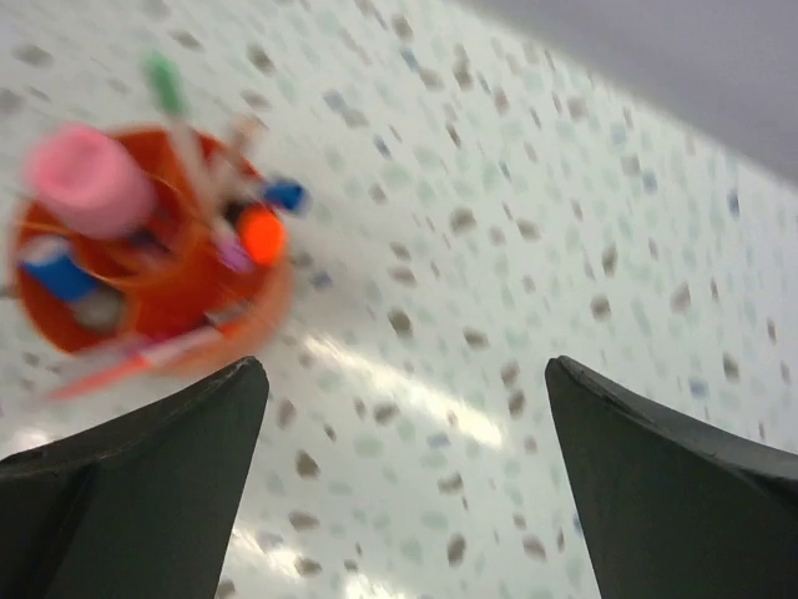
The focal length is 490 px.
Is the pink tube at <84, 177> located on the left relative to the gripper in this image? Yes or no?
=> Yes.
Along the approach direction, how far must the gripper still advance to reach the pink tube at <84, 177>? Round it.
=> 9 cm.
